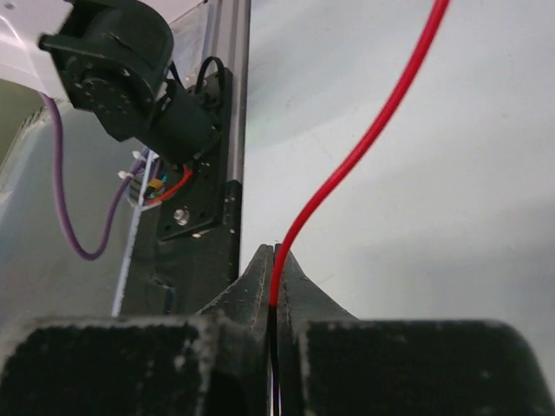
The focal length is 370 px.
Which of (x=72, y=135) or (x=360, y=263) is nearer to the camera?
(x=360, y=263)

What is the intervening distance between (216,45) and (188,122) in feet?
0.63

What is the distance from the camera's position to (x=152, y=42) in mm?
277

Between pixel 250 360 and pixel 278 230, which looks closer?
pixel 250 360

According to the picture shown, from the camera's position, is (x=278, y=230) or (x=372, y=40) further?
(x=372, y=40)

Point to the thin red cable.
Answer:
(355, 152)

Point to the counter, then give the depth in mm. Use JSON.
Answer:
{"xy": [512, 173], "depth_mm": 208}

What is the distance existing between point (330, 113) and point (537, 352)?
0.21 m

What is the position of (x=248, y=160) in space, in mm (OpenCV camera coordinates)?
(-26, -42, 332)

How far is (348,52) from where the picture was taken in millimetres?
330

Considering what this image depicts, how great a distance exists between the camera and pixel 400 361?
1.27 inches

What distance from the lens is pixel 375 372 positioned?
1.25 inches

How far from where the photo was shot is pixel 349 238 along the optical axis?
0.24 meters

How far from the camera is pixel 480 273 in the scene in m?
0.19

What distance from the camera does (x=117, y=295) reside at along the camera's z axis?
0.34m

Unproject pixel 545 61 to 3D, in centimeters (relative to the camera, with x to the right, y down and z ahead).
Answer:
(16.5, -9.0, 22.9)

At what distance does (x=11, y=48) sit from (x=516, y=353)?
0.33 meters

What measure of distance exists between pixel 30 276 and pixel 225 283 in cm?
31.0

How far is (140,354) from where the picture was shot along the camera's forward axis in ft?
0.11
